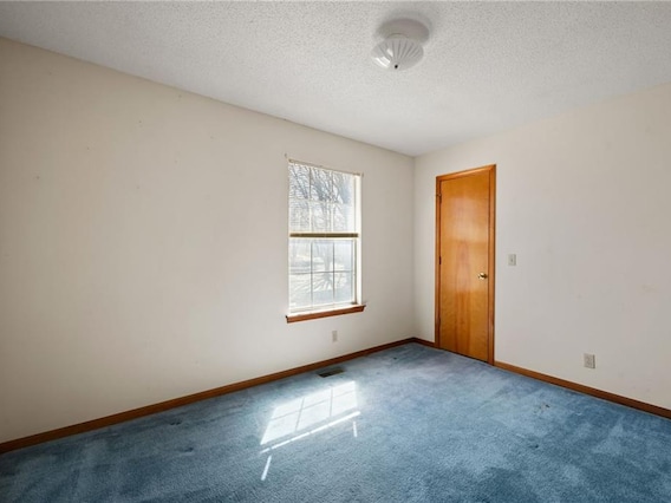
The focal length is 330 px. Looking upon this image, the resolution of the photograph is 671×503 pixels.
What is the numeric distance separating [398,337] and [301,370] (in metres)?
1.49

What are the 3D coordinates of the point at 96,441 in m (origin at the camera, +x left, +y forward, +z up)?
(1.55, 2.25, -1.23)

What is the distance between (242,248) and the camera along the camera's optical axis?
3049 mm

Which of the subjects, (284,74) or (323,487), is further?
(284,74)

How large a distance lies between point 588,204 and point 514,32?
1.74 meters

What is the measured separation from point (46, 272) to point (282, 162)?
198 cm

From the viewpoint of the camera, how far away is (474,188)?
3742 millimetres

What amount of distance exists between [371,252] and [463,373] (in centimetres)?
166

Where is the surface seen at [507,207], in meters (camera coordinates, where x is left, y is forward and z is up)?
(-1.82, 3.42, 0.47)

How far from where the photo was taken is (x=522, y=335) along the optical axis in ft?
10.8

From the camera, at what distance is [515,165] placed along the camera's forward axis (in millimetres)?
3352

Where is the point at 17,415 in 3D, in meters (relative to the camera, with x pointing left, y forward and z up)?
(1.98, 2.18, -1.02)

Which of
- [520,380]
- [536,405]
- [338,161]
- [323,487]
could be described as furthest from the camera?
[338,161]

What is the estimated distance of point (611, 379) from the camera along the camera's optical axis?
8.75 ft

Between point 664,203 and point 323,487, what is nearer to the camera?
point 323,487

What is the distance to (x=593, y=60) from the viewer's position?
2140mm

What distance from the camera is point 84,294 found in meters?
2.37

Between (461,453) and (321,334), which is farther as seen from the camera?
(321,334)

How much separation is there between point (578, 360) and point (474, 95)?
8.22ft

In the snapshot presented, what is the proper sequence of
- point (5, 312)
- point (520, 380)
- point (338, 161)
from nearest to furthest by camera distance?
point (5, 312) → point (520, 380) → point (338, 161)

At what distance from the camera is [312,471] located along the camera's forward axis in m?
1.89

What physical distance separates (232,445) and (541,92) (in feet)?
11.4

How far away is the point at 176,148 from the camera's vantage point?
8.92 ft
